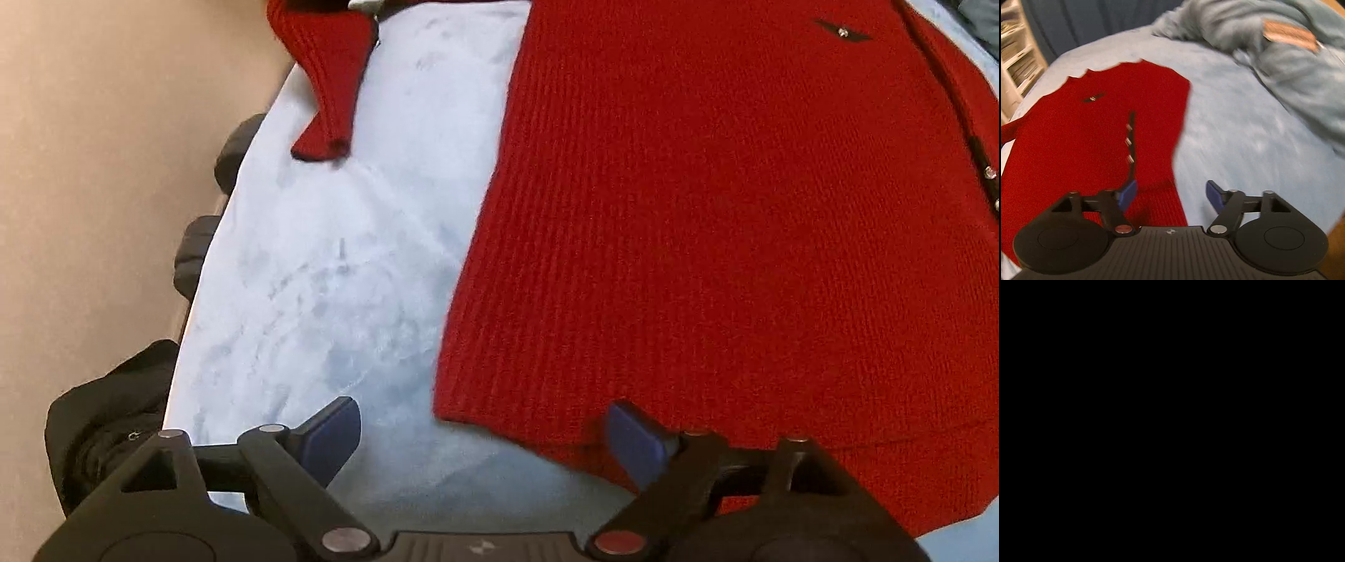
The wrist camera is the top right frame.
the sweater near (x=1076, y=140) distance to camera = 29.7 centimeters.
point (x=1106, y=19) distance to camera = 89.6 centimeters.
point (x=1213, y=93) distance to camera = 35.7 centimeters.
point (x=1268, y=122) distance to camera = 28.4 centimeters.
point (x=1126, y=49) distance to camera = 67.1 centimeters.
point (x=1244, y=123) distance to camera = 29.1 centimeters.
